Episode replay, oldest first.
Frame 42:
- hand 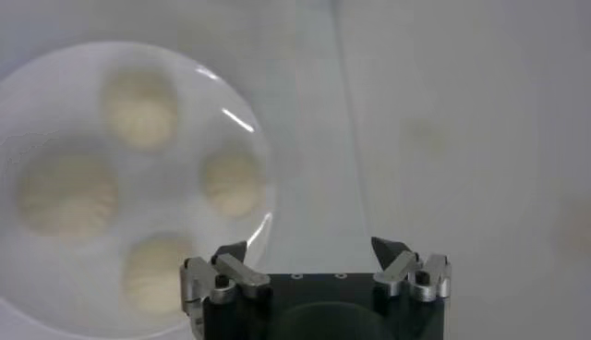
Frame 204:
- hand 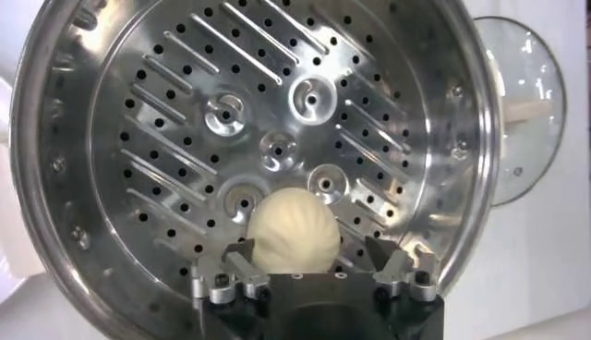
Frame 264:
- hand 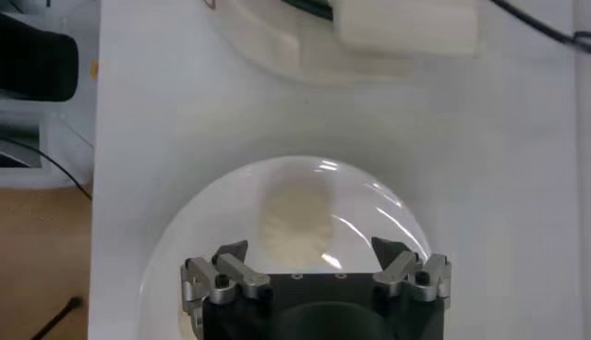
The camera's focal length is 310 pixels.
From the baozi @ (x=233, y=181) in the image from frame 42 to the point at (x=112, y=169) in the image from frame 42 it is 14.2 centimeters.
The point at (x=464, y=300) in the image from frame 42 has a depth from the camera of 48.5 centimeters.
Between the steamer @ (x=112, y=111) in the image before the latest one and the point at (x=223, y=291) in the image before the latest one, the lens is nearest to the point at (x=223, y=291) in the image before the latest one.
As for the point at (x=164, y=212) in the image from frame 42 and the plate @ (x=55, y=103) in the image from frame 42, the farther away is the point at (x=164, y=212) in the image from frame 42.
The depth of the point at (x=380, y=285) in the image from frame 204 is 15.3 centimeters.
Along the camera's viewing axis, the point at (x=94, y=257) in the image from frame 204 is 19.7 centimeters out.
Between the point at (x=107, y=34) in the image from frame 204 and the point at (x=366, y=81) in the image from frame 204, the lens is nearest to the point at (x=107, y=34) in the image from frame 204.
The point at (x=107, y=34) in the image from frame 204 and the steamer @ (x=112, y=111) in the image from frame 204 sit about 5.3 centimeters from each other.
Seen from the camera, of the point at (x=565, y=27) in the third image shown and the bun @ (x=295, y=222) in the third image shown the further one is the point at (x=565, y=27) in the third image shown.
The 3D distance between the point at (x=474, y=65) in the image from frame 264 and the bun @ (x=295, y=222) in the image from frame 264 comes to 29.9 centimeters.
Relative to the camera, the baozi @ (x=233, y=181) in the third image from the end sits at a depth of 41.2 centimeters.
